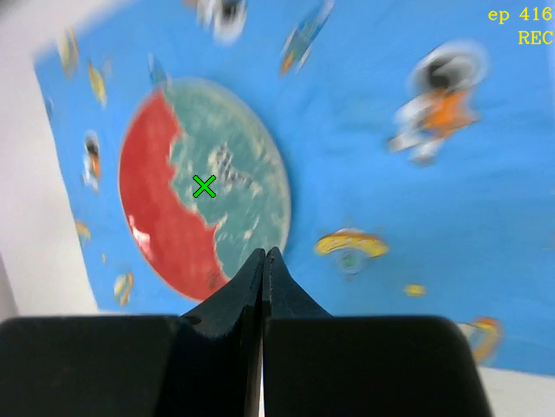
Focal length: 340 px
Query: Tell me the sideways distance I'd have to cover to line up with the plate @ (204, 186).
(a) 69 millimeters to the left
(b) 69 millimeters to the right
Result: a
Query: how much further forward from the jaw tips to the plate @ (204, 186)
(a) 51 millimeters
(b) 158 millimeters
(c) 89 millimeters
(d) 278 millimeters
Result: b
